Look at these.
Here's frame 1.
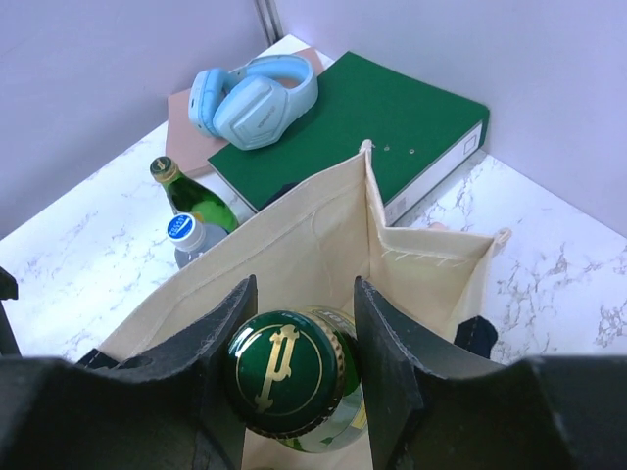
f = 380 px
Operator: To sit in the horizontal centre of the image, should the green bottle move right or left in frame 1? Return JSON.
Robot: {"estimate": "right"}
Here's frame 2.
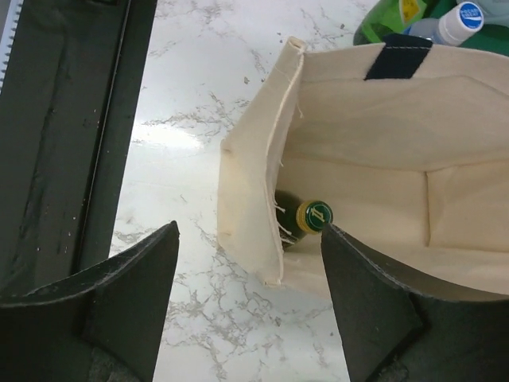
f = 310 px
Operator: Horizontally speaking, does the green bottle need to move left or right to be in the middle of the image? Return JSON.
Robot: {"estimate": "left"}
